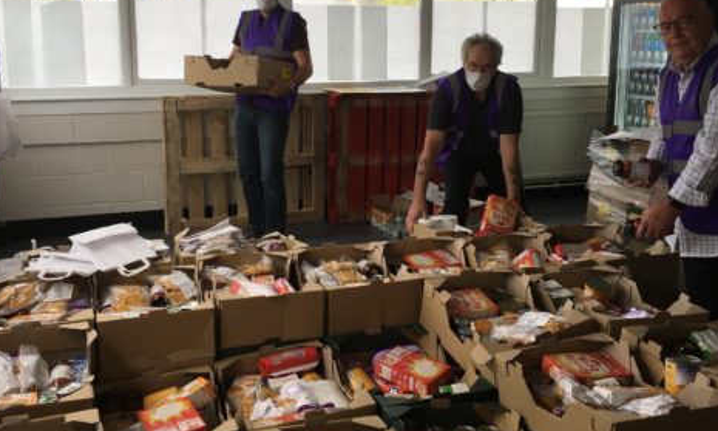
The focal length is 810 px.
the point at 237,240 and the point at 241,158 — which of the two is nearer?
the point at 237,240

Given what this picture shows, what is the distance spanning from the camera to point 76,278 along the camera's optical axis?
2.62 m

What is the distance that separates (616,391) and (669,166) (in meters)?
1.17

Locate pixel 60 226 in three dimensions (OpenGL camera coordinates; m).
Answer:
(-2.12, -0.08, -5.74)

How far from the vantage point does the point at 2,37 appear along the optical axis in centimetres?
546

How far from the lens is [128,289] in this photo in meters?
2.51

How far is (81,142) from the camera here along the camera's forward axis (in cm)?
563

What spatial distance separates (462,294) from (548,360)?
471 millimetres

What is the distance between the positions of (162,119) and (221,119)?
0.41m

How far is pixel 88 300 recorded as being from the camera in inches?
101

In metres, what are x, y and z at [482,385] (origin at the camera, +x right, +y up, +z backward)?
(0.31, -0.43, -2.04)

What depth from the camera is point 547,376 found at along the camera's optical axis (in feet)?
6.78

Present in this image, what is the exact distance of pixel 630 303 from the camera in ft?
8.23

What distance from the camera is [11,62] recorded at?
18.0 ft

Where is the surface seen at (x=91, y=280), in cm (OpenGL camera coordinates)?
(-86, -21, -258)

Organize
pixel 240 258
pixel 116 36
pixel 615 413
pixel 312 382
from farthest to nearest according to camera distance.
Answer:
pixel 116 36 → pixel 240 258 → pixel 312 382 → pixel 615 413

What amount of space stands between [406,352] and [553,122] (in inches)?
199

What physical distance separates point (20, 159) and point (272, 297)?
12.8ft

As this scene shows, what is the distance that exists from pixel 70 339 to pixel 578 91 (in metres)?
5.71

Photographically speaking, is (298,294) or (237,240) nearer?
(298,294)

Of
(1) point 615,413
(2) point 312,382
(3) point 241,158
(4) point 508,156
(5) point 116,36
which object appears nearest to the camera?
(1) point 615,413

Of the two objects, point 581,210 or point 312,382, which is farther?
point 581,210

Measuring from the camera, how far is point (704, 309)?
2.55m
